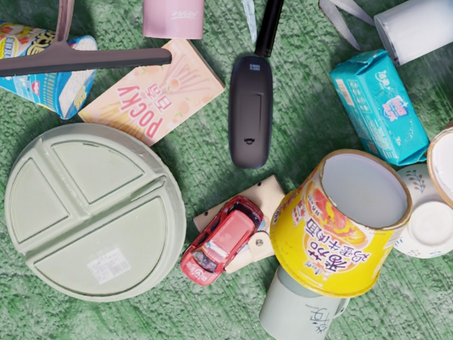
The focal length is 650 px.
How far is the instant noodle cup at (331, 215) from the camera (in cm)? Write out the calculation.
Opposite edges: (372, 155), (304, 288)
Physical size ≈ 16.2 cm
Size in pixels = √((372 − 304)² + (288 − 155)²) = 149 px
Distance = focal length × physical size ÷ size in pixels = 650 × 16.2 ÷ 149 = 70.7 cm
